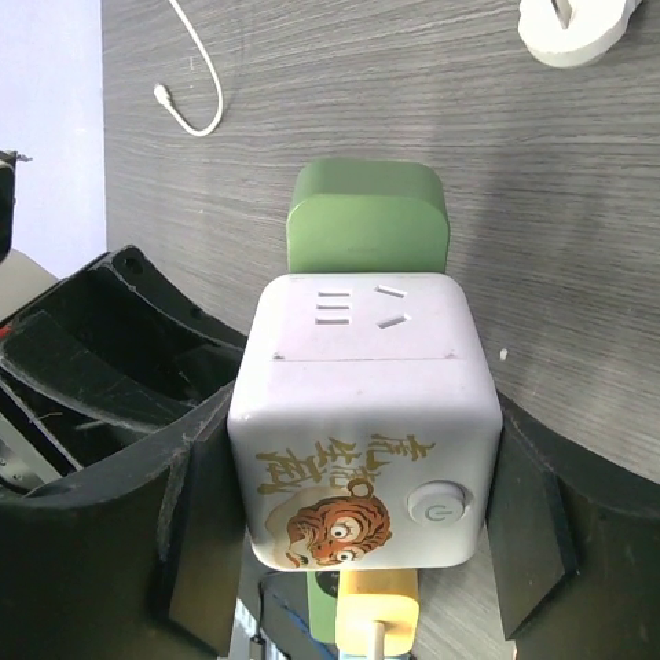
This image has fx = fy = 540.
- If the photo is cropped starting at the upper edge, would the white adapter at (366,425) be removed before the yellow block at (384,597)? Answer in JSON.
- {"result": "yes"}
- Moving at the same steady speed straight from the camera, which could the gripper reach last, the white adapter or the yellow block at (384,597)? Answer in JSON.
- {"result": "the yellow block"}
